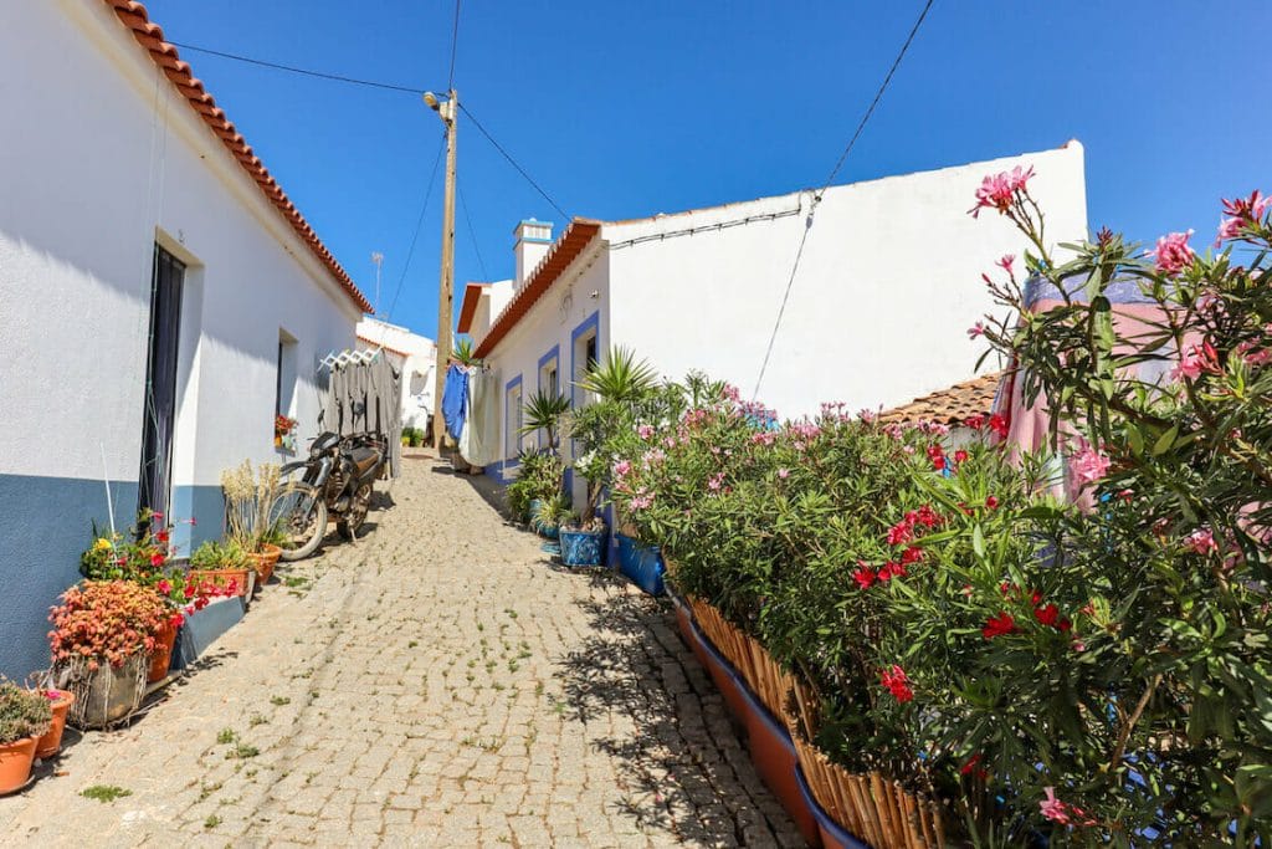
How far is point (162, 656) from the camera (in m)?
4.191
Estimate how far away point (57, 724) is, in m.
3.377
